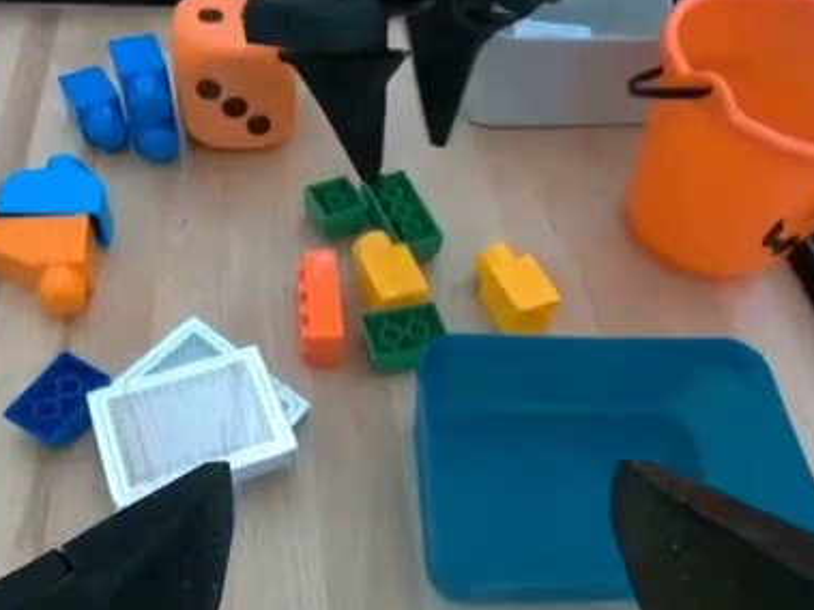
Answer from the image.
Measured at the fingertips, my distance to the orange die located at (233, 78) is forty-one centimetres.
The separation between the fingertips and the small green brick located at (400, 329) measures thirty-one centimetres.
